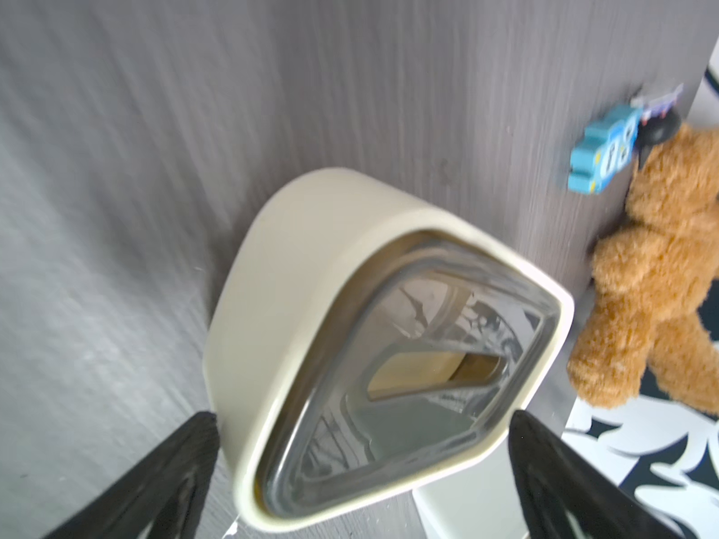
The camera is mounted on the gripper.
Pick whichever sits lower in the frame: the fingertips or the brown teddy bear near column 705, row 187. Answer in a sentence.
The fingertips are lower in the frame.
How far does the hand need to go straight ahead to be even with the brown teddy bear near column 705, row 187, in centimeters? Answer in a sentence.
The approach depth from the fingertips to the brown teddy bear near column 705, row 187 is about 23.0 centimeters.
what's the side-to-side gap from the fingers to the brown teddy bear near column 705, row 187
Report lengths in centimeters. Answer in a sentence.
The side-to-side move that centers the gripper on the brown teddy bear near column 705, row 187 is 34.3 centimeters right.
